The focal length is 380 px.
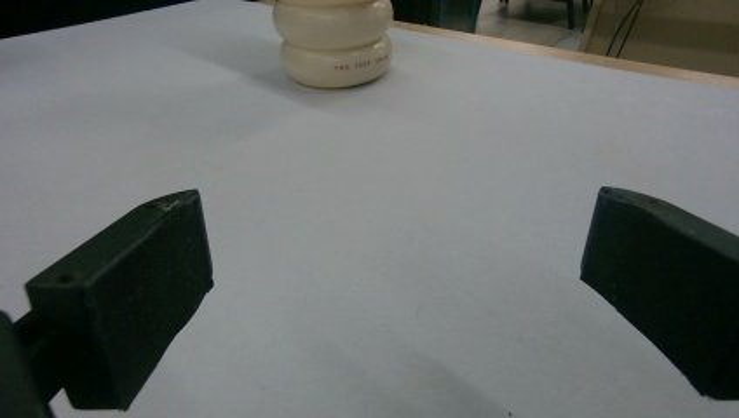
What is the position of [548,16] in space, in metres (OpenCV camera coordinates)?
(1.506, -1.620, 3.138)

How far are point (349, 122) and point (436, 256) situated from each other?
14.4 centimetres

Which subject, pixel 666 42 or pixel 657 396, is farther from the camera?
pixel 666 42

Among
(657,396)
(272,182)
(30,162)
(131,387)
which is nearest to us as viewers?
(131,387)

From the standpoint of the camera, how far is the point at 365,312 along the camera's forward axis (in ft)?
0.503

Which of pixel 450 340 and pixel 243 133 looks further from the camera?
pixel 243 133

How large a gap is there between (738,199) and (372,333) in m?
0.202

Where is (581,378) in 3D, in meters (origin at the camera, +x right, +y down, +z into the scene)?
(0.074, 0.058, 0.129)

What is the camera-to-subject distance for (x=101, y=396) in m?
0.061

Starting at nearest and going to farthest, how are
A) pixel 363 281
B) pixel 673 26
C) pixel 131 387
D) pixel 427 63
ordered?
pixel 131 387, pixel 363 281, pixel 427 63, pixel 673 26

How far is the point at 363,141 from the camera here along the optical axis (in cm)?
25.9

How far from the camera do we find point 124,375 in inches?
2.46

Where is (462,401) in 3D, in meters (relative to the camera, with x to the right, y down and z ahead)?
(0.032, 0.064, 0.125)

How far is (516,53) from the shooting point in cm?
39.0

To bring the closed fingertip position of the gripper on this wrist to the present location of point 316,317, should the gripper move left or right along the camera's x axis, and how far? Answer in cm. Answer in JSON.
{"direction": "left", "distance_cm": 3.0}

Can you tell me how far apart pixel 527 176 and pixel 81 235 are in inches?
9.63

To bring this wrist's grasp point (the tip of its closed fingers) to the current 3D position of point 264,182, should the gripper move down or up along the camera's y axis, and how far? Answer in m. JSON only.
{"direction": "up", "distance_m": 0.025}

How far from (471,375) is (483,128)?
0.182 m

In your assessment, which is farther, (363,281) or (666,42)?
(666,42)

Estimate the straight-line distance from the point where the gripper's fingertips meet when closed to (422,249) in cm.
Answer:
7.0

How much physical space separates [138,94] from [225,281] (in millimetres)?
259

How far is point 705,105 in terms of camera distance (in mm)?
276

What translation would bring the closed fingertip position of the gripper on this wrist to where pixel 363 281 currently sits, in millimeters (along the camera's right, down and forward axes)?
(-11, 23, 53)

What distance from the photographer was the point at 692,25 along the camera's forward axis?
3.632 ft

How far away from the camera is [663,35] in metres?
1.160

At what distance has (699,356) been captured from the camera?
0.065 meters

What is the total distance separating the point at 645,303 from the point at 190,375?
0.458 ft
